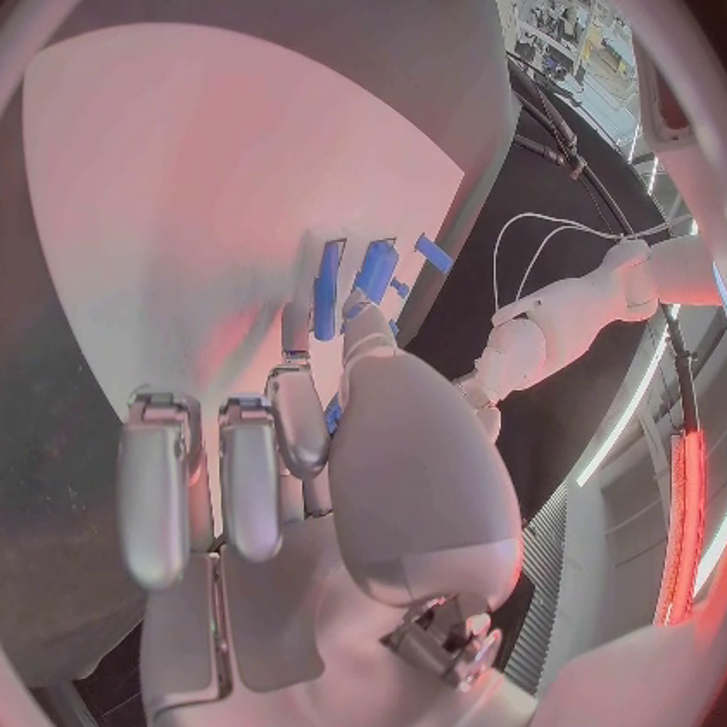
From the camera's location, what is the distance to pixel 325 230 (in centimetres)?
12.8

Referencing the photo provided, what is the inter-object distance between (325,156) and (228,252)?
0.194 feet

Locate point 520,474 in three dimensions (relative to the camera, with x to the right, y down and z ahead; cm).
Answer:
(76.5, 41.1, 93.8)

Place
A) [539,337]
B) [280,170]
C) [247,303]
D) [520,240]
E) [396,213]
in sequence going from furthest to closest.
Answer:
[520,240]
[539,337]
[396,213]
[247,303]
[280,170]

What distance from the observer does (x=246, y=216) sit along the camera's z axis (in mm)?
81

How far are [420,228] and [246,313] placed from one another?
22.0 centimetres

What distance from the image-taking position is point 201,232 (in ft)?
0.222

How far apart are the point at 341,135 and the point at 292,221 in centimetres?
4.3

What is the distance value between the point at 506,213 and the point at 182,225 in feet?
2.559

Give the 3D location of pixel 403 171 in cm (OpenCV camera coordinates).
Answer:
(3.3, -11.9, 15.8)

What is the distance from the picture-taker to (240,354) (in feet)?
0.408

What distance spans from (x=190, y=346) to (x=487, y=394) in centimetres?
38.9

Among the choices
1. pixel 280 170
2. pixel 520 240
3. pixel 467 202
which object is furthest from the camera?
pixel 520 240

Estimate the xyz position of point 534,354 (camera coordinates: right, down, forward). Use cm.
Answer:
(27.0, -1.3, 31.6)

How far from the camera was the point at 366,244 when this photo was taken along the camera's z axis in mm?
145

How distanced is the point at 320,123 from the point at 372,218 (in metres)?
0.083

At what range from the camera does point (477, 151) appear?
0.274 m

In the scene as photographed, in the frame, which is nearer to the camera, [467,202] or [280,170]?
[280,170]

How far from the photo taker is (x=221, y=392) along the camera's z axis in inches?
4.94

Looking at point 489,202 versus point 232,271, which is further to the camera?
point 489,202

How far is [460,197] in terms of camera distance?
1.082ft

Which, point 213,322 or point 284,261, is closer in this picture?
point 213,322

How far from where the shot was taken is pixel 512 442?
930 mm
